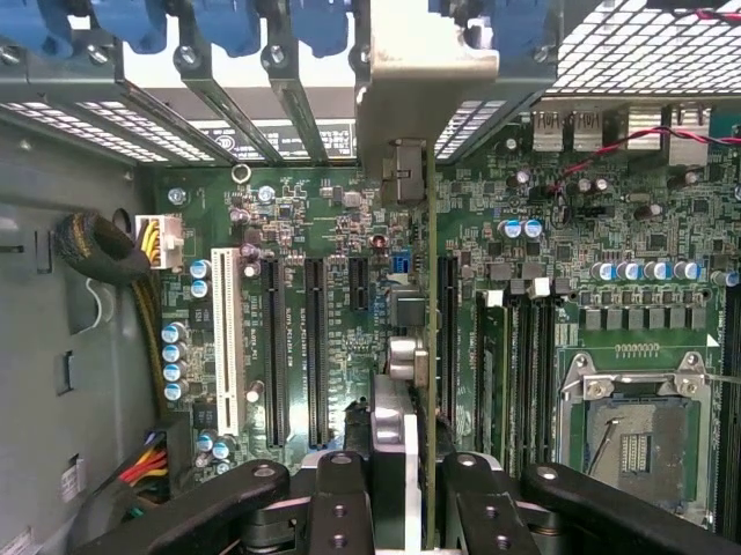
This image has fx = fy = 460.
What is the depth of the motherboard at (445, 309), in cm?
22.3
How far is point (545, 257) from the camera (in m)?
0.22
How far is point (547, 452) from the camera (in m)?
0.22
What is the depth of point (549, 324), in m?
0.22
